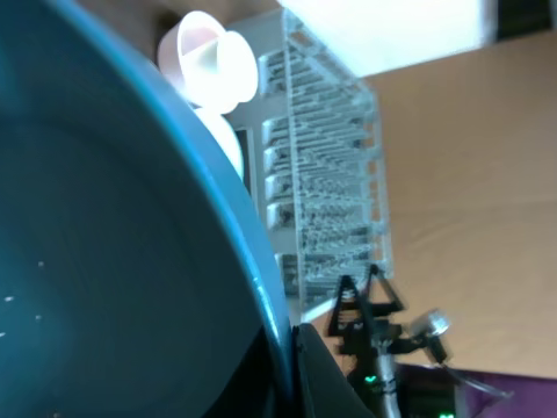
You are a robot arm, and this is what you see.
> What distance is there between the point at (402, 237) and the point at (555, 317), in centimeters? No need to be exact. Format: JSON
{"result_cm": 39}
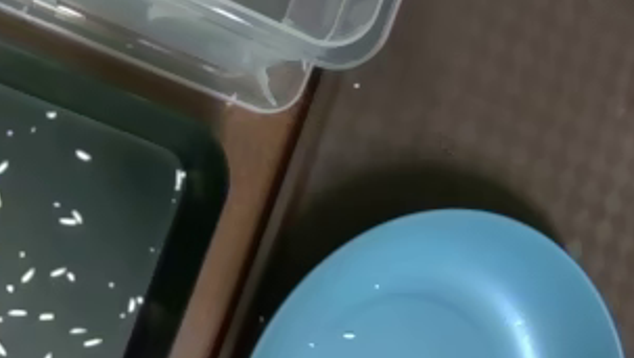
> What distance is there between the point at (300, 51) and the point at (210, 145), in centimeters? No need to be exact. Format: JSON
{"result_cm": 6}
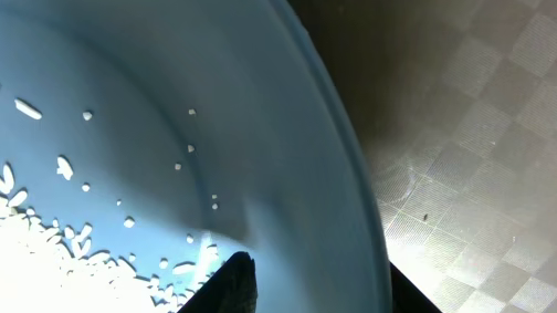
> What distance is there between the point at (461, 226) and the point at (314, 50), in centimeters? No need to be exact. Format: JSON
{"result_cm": 7}
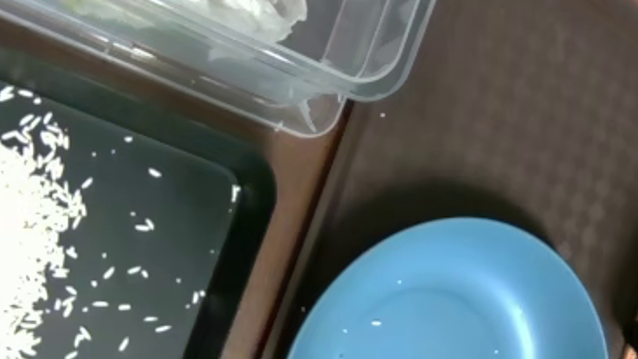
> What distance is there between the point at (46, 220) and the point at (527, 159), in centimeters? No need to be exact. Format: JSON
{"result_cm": 28}
